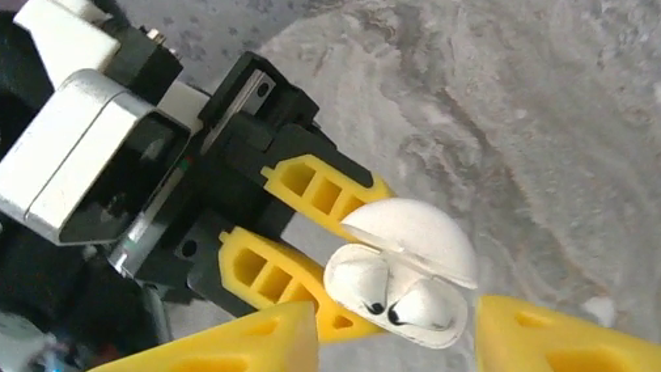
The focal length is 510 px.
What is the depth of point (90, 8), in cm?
14.5
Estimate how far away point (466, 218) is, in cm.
40.8
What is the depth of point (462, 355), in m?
0.345
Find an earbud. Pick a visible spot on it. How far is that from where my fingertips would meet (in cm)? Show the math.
Where the fingertips would meet: at (396, 322), depth ≈ 9.3 cm
Earbud: at (422, 308), depth ≈ 15.4 cm
Ahead = object depth - fingertip depth = 15.4 - 9.3 = 6.1 cm
Right of the fingertips ≈ 0.8 cm
Down from the fingertips ≈ 1.9 cm
Total distance = sqrt(ahead^2 + right^2 + down^2) = sqrt(6.1^2 + 0.8^2 + 1.9^2) = 6.4 cm
